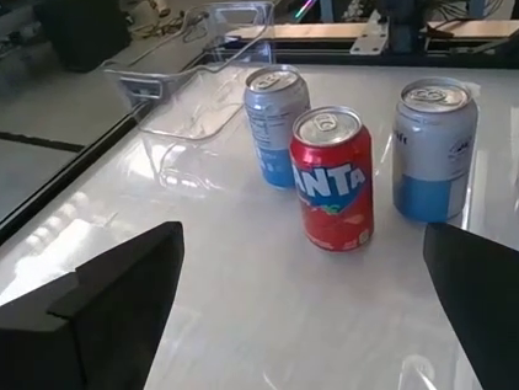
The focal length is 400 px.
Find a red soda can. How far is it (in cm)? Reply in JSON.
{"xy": [332, 138], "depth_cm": 29.6}
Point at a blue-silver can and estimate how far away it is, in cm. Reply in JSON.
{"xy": [277, 102], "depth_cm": 38.0}
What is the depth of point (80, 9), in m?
3.36
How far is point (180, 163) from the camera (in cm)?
51.9
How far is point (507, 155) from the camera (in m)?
0.42
